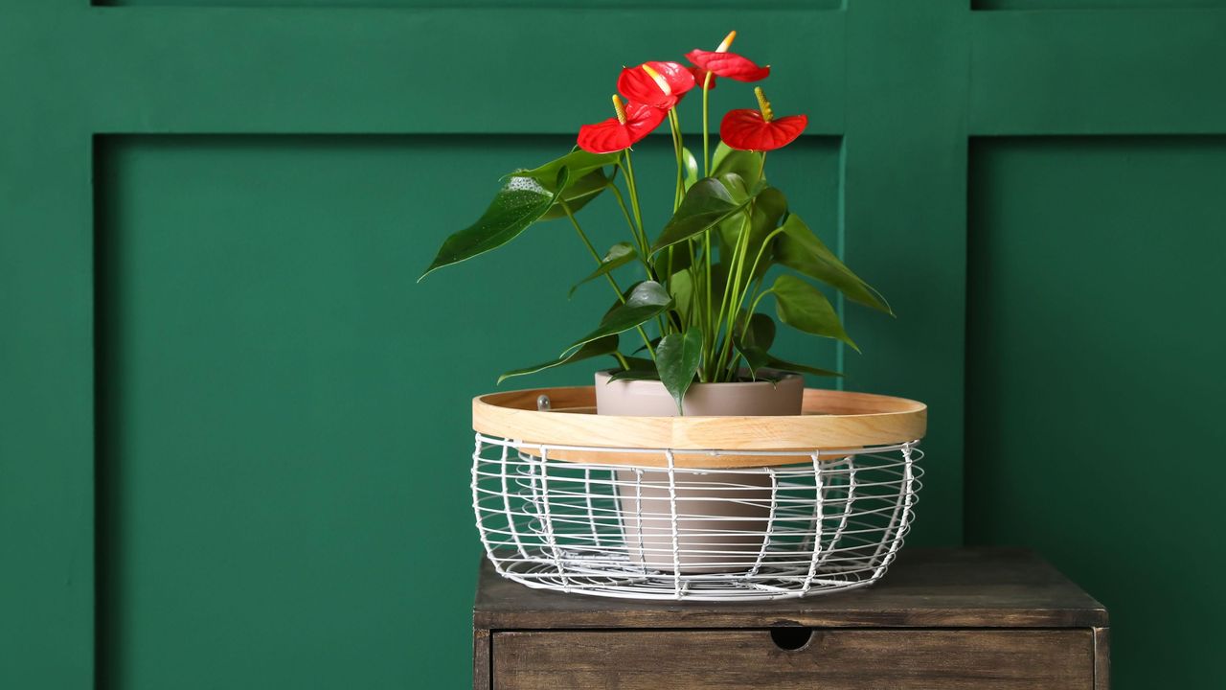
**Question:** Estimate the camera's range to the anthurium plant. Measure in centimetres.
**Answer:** about 114 cm

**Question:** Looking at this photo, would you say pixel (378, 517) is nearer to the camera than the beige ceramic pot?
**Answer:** no

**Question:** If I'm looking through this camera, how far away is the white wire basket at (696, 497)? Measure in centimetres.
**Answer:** about 107 cm

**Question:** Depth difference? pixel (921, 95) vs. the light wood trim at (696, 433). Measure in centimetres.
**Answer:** about 30 cm

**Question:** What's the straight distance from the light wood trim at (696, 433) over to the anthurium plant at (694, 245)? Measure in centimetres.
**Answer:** about 17 cm

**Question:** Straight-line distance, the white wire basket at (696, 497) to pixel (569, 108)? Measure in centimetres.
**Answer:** about 39 cm

